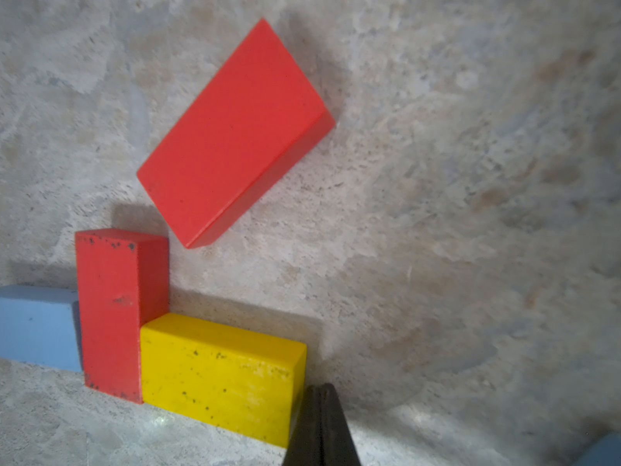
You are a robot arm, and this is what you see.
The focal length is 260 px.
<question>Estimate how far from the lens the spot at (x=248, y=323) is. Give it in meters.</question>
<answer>Around 0.102 m.</answer>
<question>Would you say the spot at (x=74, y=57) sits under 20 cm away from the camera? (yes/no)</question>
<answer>Yes.</answer>
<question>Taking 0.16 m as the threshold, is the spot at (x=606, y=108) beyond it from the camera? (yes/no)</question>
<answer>No.</answer>
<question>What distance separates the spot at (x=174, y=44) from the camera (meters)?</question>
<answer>Around 0.098 m.</answer>
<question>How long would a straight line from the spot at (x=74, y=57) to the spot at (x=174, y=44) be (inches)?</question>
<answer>Around 1.9 in.</answer>
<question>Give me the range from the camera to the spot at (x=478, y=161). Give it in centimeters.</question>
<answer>Around 7.5 cm.</answer>
